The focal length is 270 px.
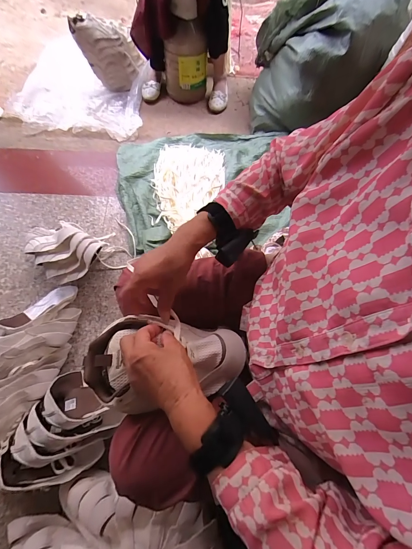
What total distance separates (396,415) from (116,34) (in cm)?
175.6

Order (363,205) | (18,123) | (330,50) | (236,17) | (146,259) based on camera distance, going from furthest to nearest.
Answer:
(236,17), (18,123), (330,50), (146,259), (363,205)

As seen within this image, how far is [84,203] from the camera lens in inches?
39.29

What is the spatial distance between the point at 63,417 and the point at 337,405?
65.4cm

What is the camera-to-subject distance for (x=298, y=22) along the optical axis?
94.6 centimetres

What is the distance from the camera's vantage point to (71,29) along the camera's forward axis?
107.6 cm

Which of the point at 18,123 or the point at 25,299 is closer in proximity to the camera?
the point at 25,299

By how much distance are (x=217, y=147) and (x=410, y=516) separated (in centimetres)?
123.1

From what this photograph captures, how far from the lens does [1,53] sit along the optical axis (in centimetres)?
146.6

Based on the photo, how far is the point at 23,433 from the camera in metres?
0.650

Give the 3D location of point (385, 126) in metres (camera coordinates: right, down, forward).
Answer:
(0.151, -0.126, 0.215)

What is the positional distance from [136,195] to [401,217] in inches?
36.98

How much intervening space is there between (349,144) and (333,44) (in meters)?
0.914

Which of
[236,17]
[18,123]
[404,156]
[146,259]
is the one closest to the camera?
[404,156]

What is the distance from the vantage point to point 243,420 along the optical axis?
317 millimetres

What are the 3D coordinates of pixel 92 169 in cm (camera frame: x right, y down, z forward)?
(-45.7, -42.8, 105.0)

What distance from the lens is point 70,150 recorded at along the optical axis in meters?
1.125

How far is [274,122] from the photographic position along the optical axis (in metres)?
1.162

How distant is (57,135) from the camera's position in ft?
3.802

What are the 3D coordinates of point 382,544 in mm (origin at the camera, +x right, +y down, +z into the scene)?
(136, 206, 217)

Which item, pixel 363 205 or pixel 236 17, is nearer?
pixel 363 205

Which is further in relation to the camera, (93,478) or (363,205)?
(93,478)

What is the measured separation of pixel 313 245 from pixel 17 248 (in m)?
1.005
